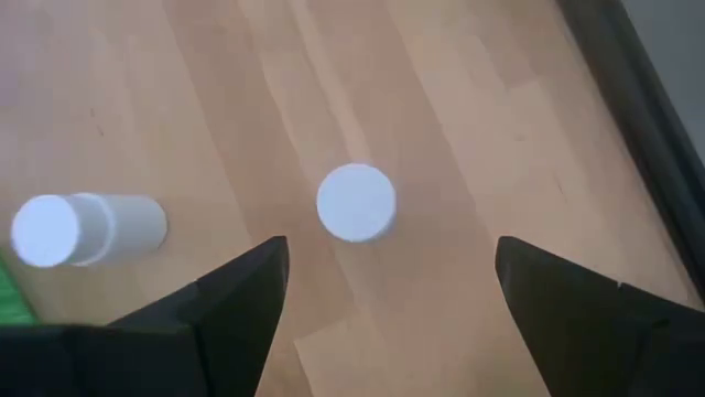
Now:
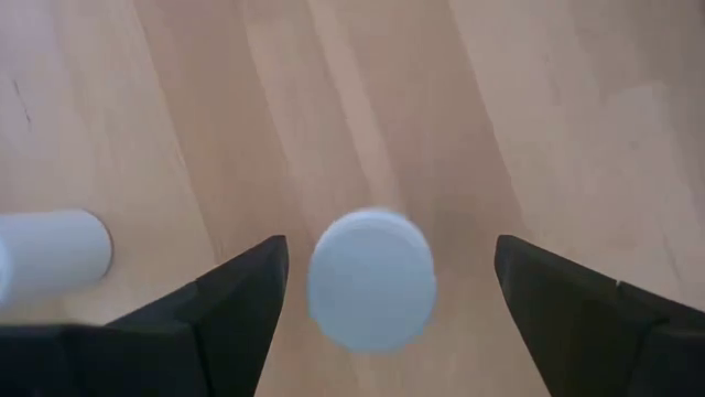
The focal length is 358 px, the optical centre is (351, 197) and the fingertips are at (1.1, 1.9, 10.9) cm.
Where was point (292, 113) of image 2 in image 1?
[296, 117]
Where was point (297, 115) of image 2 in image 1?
[300, 118]
